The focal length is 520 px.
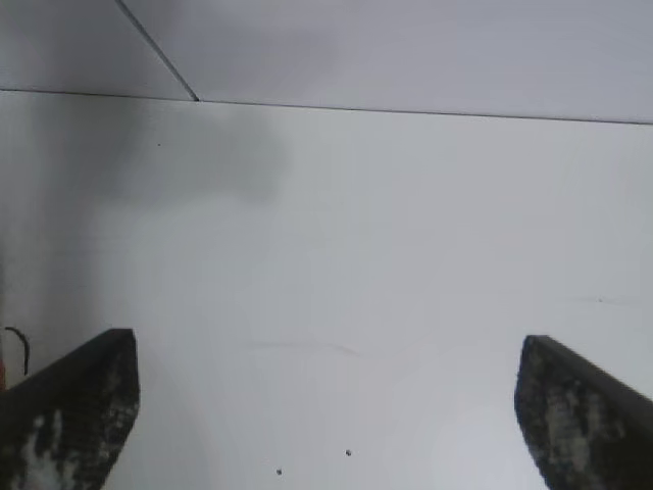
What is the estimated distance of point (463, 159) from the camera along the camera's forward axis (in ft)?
1.328

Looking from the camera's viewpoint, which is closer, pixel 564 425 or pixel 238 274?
pixel 564 425

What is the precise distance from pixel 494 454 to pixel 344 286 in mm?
161

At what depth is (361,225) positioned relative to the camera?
39.9cm

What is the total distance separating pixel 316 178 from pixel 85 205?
17.6 cm

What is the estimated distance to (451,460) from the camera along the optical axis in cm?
37.8

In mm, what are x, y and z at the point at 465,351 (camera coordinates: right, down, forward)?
(100, 87, 388)

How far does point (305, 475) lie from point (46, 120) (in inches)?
12.85

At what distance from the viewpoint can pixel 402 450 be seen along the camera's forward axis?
37.9cm

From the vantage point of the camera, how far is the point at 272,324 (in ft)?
1.282

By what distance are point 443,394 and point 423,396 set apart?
0.56 inches

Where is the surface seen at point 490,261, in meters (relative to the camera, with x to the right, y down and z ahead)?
(0.121, 0.021, 0.396)

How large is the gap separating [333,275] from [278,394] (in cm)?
9.6

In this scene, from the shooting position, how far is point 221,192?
0.402 meters

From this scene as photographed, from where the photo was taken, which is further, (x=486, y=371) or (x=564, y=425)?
(x=486, y=371)

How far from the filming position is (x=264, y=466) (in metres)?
0.378

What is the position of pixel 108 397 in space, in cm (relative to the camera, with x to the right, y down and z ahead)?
(-4.4, 3.3, 10.5)

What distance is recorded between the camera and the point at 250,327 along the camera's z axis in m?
0.390

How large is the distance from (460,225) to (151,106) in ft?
0.835

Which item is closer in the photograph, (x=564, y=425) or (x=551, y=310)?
(x=564, y=425)

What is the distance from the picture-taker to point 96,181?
15.75 inches
